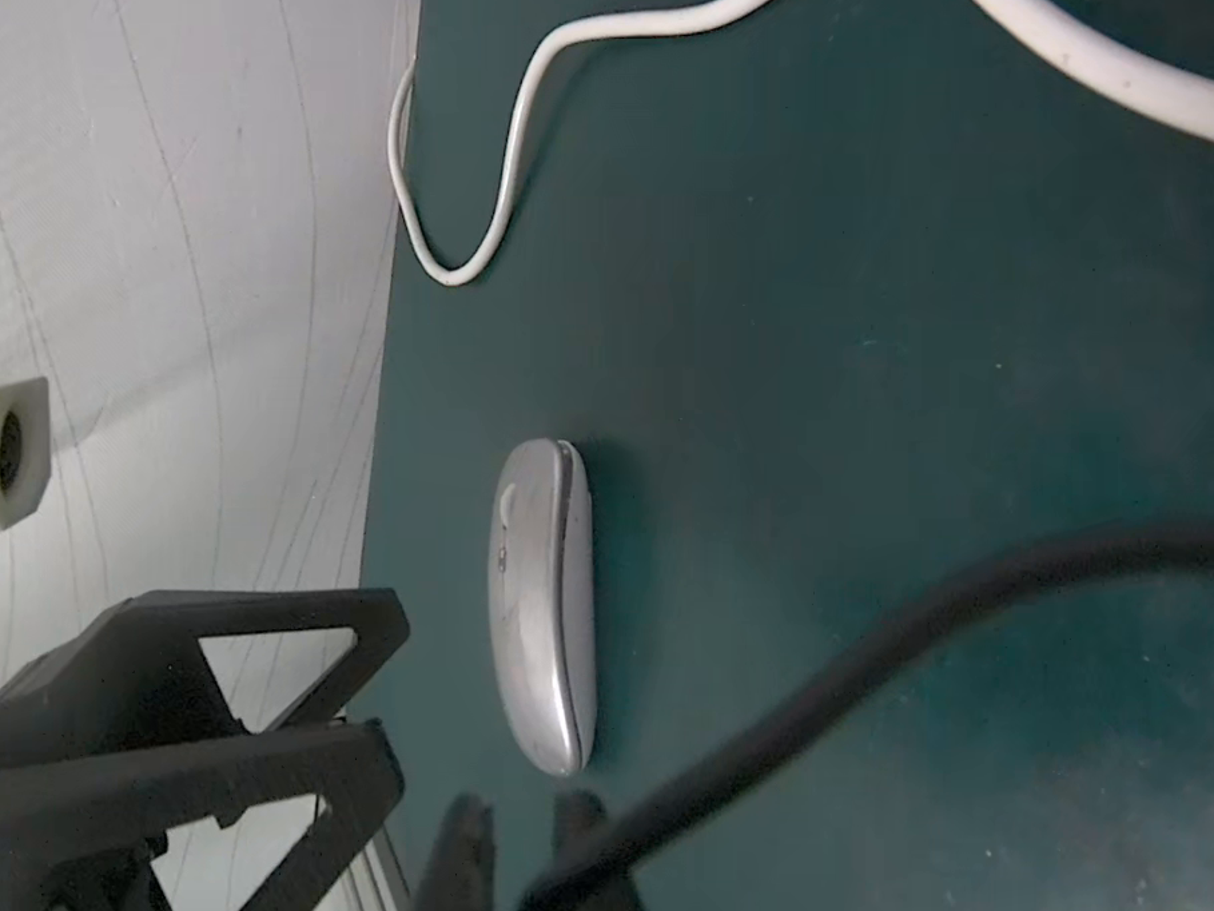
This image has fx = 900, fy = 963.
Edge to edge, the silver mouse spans 0.037 m.
